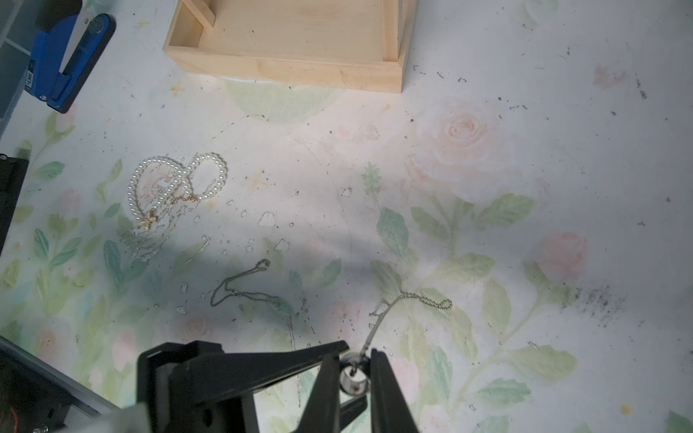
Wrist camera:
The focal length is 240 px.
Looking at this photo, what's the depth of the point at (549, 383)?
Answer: I'd say 221 millimetres.
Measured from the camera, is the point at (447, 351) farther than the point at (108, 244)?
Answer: No
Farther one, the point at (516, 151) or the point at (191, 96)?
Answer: The point at (191, 96) sits farther back.
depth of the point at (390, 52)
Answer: About 254 millimetres from the camera.
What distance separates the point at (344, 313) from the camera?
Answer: About 260 millimetres from the camera.
